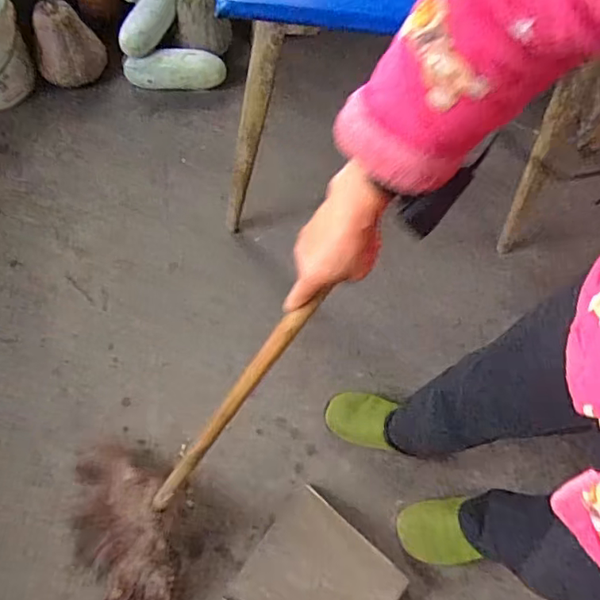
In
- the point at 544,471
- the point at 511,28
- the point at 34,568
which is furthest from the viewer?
the point at 544,471

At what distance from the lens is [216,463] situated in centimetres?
119.5

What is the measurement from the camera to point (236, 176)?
4.043 ft

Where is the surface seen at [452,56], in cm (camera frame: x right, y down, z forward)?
(9.8, -15.8, 34.4)

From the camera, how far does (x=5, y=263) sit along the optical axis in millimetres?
1337

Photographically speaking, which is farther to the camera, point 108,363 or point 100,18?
point 100,18

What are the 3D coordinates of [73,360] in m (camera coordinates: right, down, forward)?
(-0.550, 0.145, 1.272)

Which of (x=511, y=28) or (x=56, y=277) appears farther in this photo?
(x=56, y=277)

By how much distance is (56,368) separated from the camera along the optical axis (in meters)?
1.264

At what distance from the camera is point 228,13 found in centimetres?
77.8

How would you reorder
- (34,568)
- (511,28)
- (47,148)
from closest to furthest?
(511,28) < (34,568) < (47,148)

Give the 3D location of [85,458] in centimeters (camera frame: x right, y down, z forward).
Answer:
(-46.7, 34.0, 116.2)

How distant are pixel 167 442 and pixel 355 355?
0.482 meters

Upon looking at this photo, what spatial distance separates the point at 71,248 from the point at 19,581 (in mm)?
759

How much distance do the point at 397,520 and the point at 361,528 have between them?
0.254 feet

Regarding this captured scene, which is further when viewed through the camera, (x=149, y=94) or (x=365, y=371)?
(x=149, y=94)

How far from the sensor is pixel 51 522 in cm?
116.2

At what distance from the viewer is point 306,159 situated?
4.710 ft

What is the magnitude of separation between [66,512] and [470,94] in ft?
3.896

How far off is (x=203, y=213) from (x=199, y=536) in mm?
805

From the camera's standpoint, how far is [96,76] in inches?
62.30

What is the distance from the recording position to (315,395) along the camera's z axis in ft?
4.192

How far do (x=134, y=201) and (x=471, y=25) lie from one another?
4.227ft
